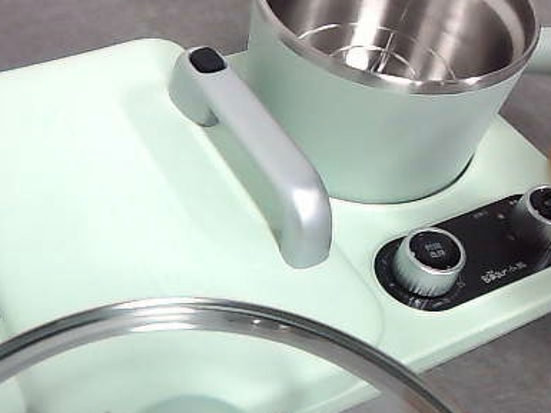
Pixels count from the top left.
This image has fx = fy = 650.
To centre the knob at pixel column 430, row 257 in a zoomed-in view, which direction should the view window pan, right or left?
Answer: right
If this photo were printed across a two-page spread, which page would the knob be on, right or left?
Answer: right
